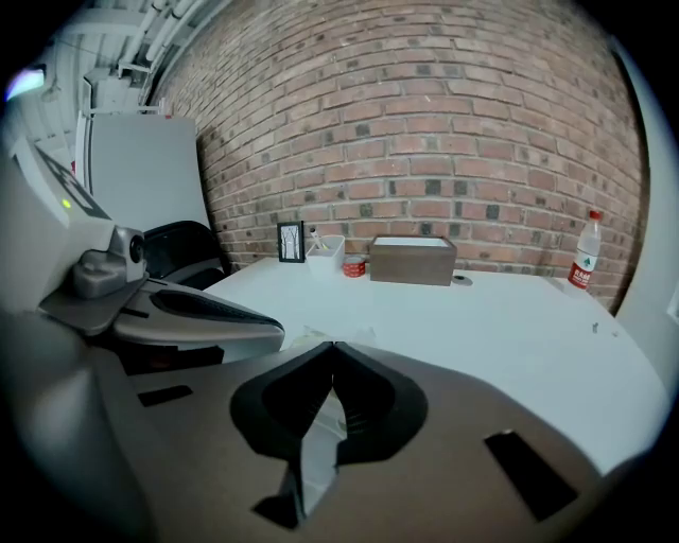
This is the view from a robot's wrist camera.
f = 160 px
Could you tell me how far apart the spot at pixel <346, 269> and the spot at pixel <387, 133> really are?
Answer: 389 millimeters
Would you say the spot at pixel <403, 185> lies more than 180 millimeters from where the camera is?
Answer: yes
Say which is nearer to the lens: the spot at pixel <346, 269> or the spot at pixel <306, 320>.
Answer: the spot at pixel <306, 320>
